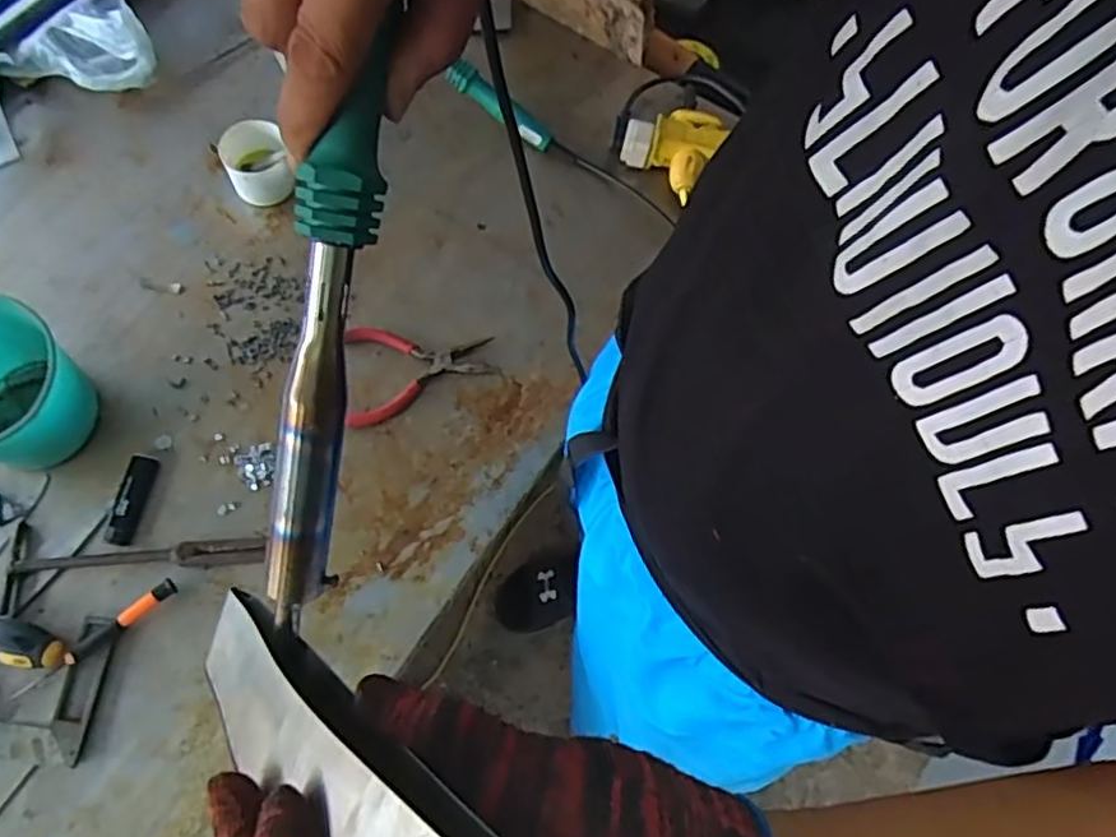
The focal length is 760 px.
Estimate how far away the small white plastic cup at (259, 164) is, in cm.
76.5
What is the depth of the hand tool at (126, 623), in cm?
61.9
